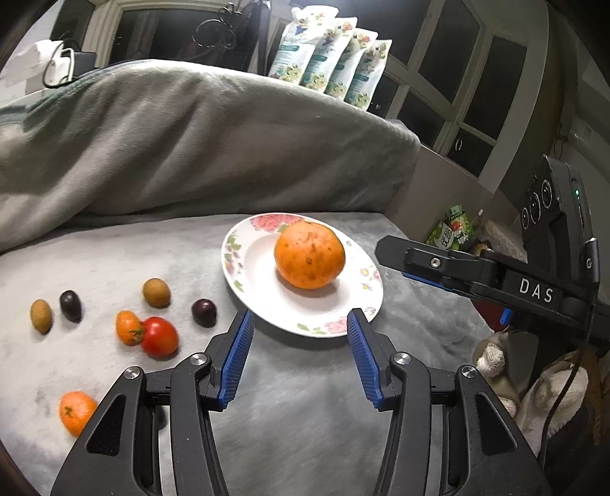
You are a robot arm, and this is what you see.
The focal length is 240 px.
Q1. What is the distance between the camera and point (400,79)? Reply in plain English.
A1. Close to 1022 mm.

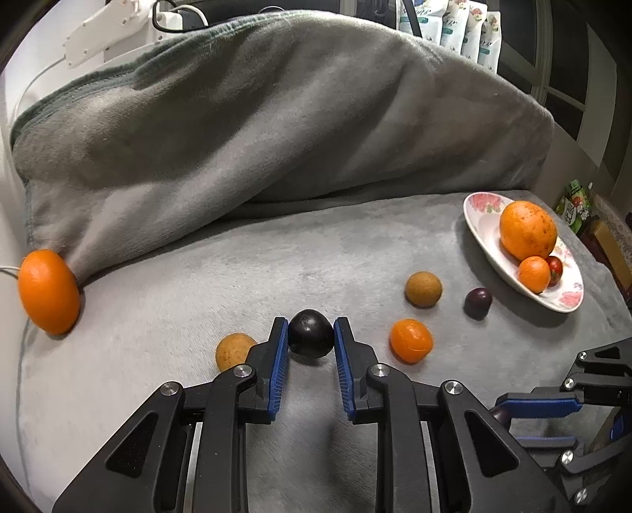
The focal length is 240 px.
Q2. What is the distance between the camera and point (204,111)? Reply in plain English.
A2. Close to 146 mm.

